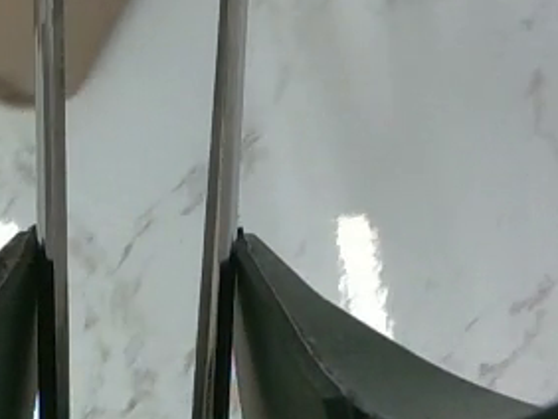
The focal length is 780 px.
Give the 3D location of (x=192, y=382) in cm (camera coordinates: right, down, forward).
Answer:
(-3.2, 6.2, 28.5)

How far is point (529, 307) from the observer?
0.932 ft

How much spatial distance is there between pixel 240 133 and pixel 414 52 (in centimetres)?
6.7

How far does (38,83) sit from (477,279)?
17.0cm

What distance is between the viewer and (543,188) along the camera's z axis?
281 mm

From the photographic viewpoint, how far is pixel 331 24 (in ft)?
0.905

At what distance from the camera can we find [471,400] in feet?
0.249

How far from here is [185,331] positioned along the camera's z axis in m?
0.284

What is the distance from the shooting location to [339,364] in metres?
0.087

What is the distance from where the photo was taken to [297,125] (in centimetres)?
27.9

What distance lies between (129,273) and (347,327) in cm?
19.2

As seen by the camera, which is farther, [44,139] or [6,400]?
[44,139]

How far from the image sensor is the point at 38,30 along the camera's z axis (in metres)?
0.272

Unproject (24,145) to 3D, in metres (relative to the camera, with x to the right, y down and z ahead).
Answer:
(-0.095, -0.024, 0.278)

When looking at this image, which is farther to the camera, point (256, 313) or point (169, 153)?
point (169, 153)

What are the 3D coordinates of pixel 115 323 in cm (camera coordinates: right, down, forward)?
(-6.0, 4.2, 28.3)

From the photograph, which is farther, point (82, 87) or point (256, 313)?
point (82, 87)

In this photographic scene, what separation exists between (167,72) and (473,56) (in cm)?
10.7

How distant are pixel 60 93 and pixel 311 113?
0.091 metres

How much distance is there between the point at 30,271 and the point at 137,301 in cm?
16.6

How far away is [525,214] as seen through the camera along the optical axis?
11.09 inches
